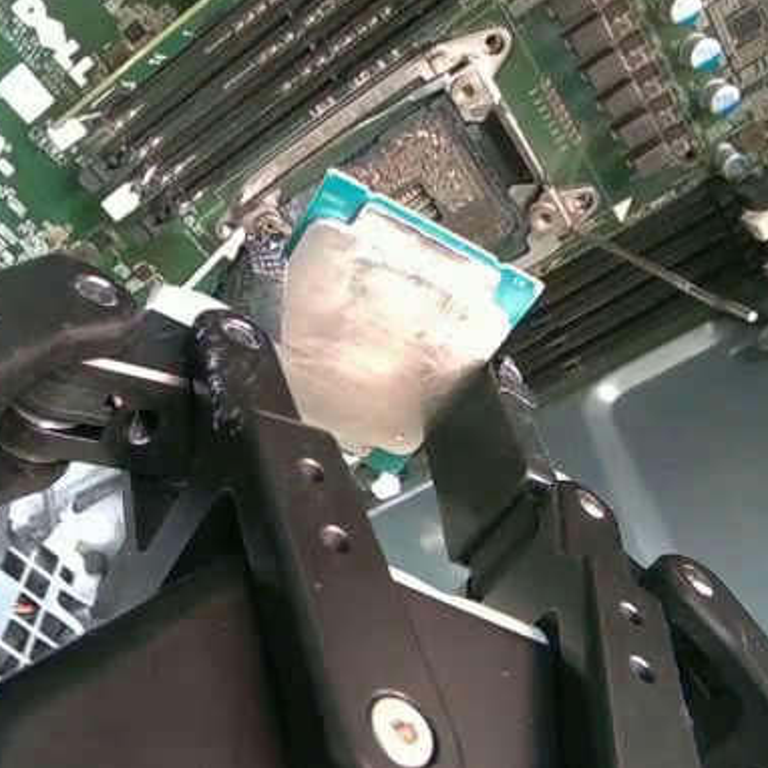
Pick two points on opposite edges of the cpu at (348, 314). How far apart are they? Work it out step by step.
True size ≈ 3.9 cm
Edges: (284, 277), (462, 379)
Size in pixels = √((462 − 284)² + (379 − 277)²) = 205 px
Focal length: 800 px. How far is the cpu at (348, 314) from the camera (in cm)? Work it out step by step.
Distance from the camera = focal length × true size / size in pixels = 800 × 3.9 / 205 = 15.2 cm
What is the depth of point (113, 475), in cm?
33.3
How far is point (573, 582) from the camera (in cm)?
9.8
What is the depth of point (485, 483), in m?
0.133
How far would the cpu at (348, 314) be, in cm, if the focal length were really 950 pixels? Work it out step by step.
Distance from the camera = focal length × true size / size in pixels = 950 × 3.9 / 205 = 18.1 cm
